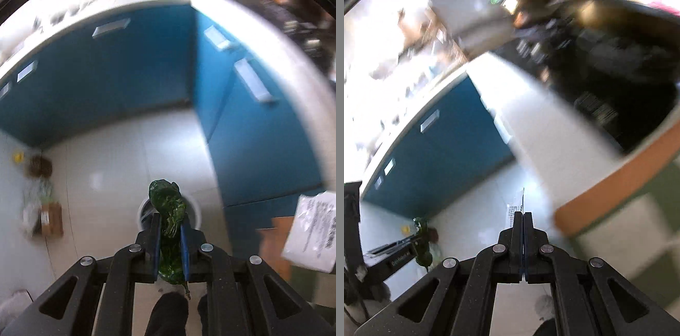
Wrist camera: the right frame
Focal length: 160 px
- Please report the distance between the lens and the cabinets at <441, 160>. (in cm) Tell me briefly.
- The cabinets at <441, 160> is at a depth of 91.3 centimetres.
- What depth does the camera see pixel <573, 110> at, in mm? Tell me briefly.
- Pixel <573, 110> sits 214 millimetres from the camera.
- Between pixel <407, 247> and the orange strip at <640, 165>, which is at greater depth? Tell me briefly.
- Of pixel <407, 247> and the orange strip at <640, 165>, the one sitting further away is pixel <407, 247>.
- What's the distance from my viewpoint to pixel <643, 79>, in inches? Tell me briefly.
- From where the picture was taken, pixel <643, 79> is about 6.4 inches away.
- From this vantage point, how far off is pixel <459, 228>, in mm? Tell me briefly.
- The z-distance from the camera to pixel <459, 228> is 1115 millimetres.
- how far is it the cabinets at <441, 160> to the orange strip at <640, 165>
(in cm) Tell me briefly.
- The distance separating the cabinets at <441, 160> and the orange strip at <640, 165> is roughly 96.9 centimetres.
